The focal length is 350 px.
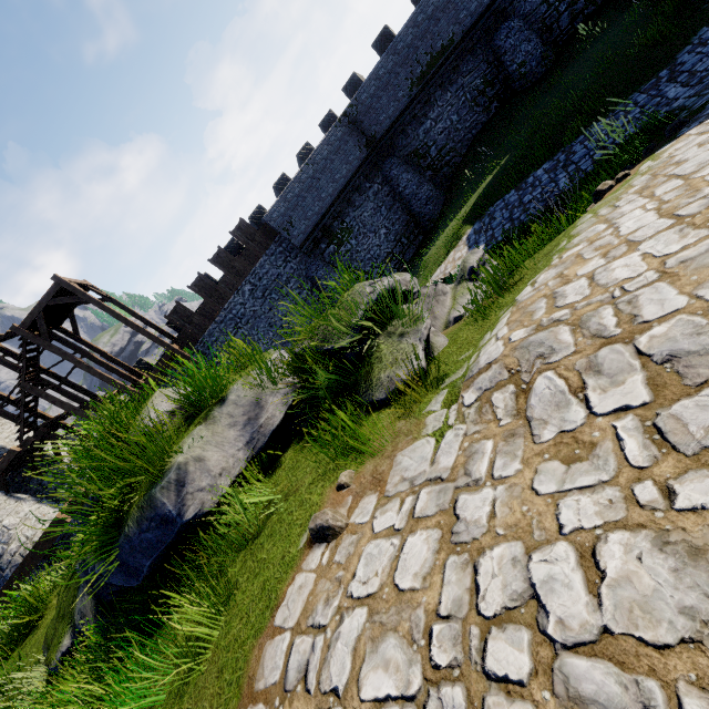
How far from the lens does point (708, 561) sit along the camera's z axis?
1.05 metres

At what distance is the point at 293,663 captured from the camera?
1.95 m

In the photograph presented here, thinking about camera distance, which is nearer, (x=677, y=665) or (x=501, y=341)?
(x=677, y=665)

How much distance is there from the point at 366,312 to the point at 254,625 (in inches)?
120

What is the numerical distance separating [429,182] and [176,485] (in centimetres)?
2392

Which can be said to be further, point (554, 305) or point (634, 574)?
point (554, 305)

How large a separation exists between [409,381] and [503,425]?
1.32 metres

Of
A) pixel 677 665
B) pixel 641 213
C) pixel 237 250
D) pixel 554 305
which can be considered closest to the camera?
pixel 677 665

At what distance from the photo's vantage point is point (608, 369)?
1896 mm

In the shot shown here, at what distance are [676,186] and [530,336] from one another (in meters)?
2.29

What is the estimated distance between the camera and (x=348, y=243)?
22.9 meters

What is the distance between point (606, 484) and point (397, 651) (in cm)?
114

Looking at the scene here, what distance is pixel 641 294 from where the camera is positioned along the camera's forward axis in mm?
2109

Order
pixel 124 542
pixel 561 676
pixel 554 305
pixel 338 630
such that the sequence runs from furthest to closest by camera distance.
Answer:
pixel 124 542, pixel 554 305, pixel 338 630, pixel 561 676

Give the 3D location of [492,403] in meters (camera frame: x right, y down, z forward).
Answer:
(0.96, 0.34, 2.48)

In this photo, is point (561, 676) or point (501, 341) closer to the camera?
point (561, 676)

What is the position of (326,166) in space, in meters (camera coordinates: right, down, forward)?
(-1.70, -11.31, 21.34)

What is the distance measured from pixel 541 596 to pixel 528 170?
14535 mm

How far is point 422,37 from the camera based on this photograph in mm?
18500

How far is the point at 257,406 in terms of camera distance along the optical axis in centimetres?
438

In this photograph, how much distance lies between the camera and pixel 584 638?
1.11 metres

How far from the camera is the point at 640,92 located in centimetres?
988

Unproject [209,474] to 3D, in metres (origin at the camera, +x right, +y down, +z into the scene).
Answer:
(-1.55, 1.29, 3.79)
